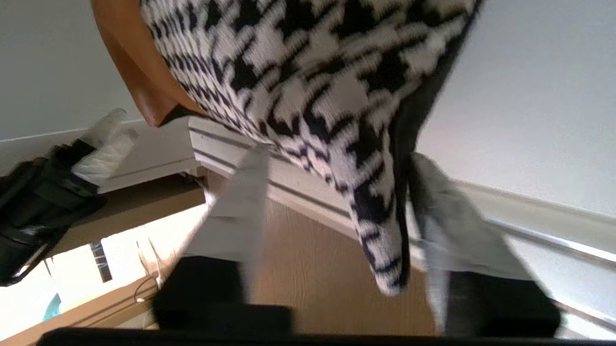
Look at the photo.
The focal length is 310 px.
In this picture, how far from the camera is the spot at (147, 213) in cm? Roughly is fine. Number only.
68
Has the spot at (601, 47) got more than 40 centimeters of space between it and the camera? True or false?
False.
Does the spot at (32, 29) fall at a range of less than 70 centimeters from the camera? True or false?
True.
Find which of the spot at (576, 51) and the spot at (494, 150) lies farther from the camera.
spot at (494, 150)
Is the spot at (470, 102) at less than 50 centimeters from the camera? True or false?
True.
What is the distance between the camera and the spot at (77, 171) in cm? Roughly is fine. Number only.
34
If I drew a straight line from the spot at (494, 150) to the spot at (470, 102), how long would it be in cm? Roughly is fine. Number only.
4
